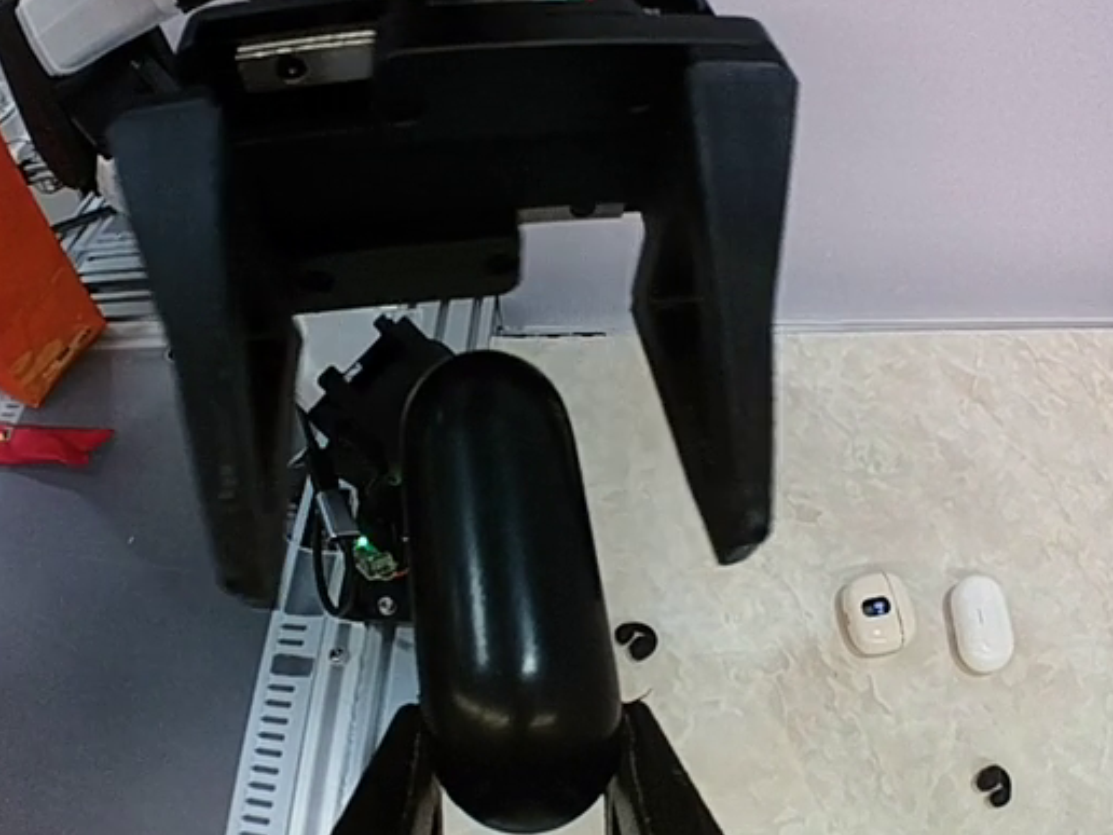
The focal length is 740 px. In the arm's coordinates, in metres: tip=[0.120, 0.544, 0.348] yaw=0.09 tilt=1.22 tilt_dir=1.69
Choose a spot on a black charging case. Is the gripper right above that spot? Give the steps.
Black charging case: at (492, 557)
Where the gripper would land: (522, 736)
Error right in the picture ≈ 0.000 m
Error up in the picture ≈ 0.013 m
Picture right, in the arm's axes = (cos(yaw), sin(yaw)) = (cos(0.09), sin(0.09)) = (0.996, 0.090)
Picture up, in the arm's axes = (-sin(yaw), cos(yaw)) = (-0.090, 0.996)
Move = error right × picture right + error up × picture up = 0.000 × (0.996, 0.090) + 0.013 × (-0.090, 0.996) = (-0.001, 0.013) m
Target = tip + move = (0.120, 0.544) + (-0.001, 0.013) = (0.119, 0.557) m
Length of the move = √((-0.001)² + 0.013²) = 0.013 m
Lined up (within 0.02 m)? 0.013 < 0.02, so yes
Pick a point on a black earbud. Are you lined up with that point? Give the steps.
Black earbud: at (635, 644)
Where the gripper would land: (522, 736)
Error right in the picture ≈ 0.044 m
Error up in the picture ≈ 0.146 m
Picture right, in the arm's axes = (cos(yaw), sin(yaw)) = (cos(0.09), sin(0.09)) = (0.996, 0.090)
Picture up, in the arm's axes = (-sin(yaw), cos(yaw)) = (-0.090, 0.996)
Move = error right × picture right + error up × picture up = 0.044 × (0.996, 0.090) + 0.146 × (-0.090, 0.996) = (0.031, 0.149) m
Target = tip + move = (0.120, 0.544) + (0.031, 0.149) = (0.151, 0.693) m
Length of the move = √(0.031² + 0.149²) = 0.152 m
Lined up (within 0.02 m)? 0.152 ≥ 0.02, so no
